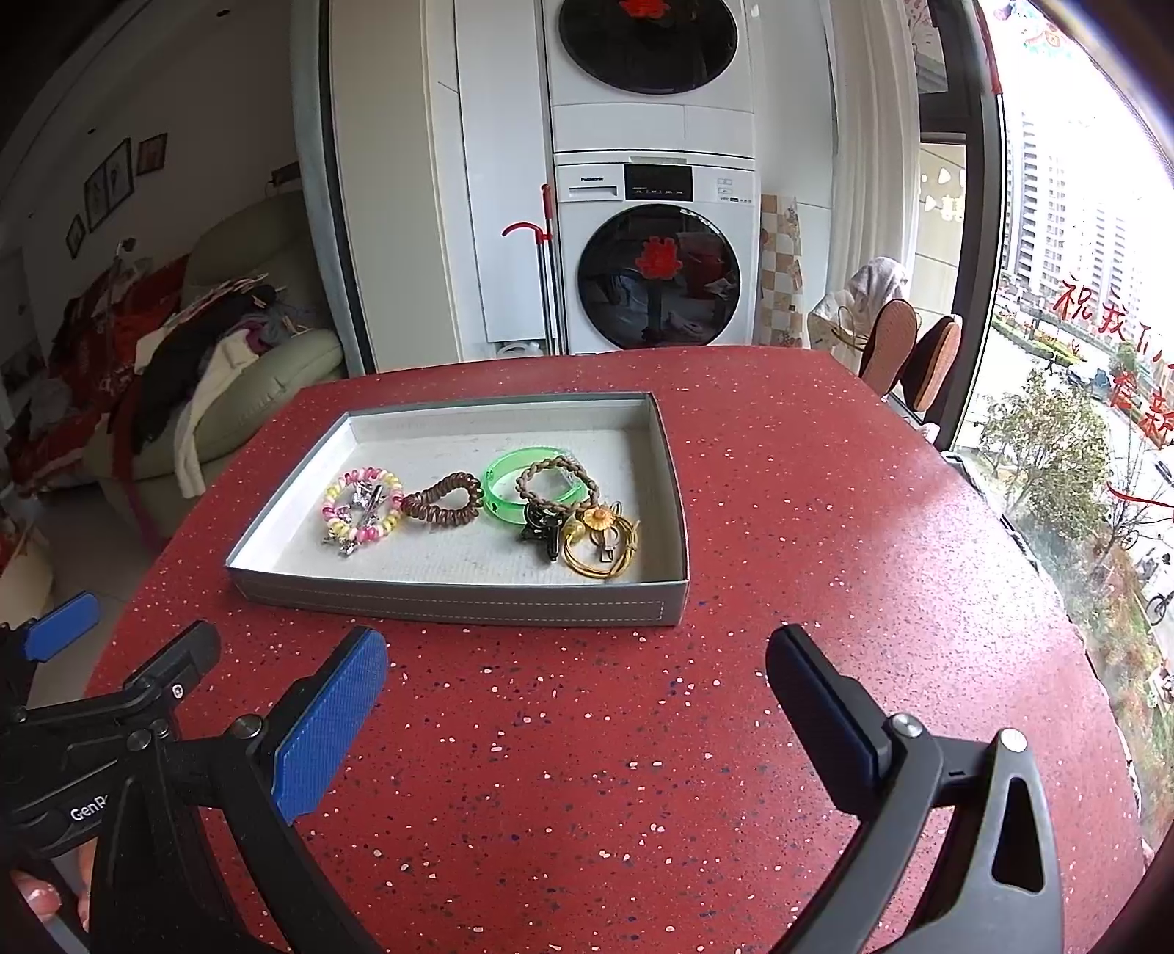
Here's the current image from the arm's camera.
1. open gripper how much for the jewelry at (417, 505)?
roughly 4.8 cm
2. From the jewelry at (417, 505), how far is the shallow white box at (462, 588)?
roughly 10.0 cm
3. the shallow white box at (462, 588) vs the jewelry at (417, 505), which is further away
the jewelry
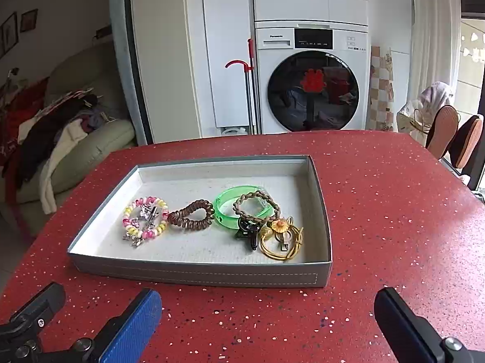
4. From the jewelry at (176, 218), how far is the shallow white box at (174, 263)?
roughly 8.8 cm
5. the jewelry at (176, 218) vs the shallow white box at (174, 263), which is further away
the jewelry
